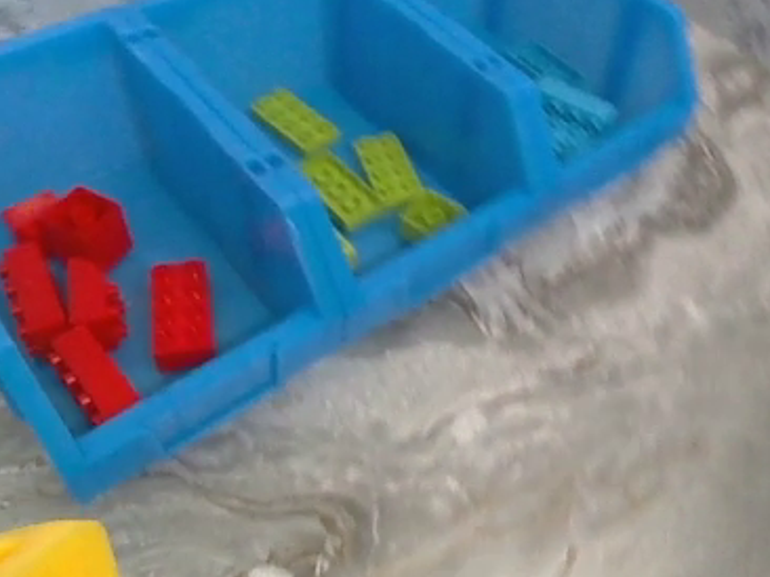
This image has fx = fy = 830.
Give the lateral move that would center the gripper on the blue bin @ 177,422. left 15.1 centimetres
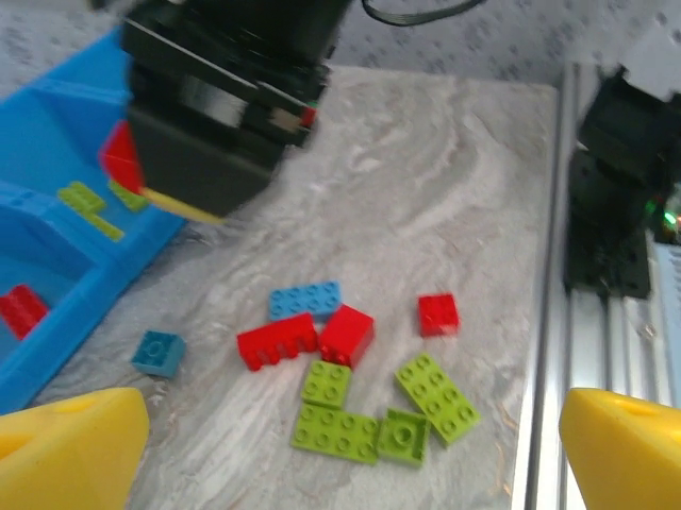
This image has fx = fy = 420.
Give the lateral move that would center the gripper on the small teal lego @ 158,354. left 16.0 centimetres
